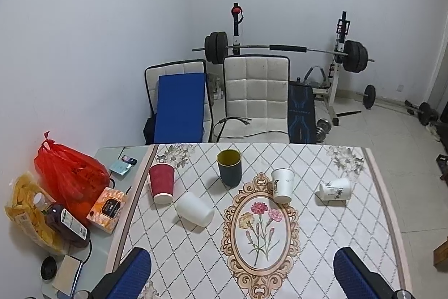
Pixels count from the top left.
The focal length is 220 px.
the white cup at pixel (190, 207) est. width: 7 cm
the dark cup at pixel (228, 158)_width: 6 cm
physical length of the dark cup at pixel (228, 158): 12 cm
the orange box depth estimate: 59 cm
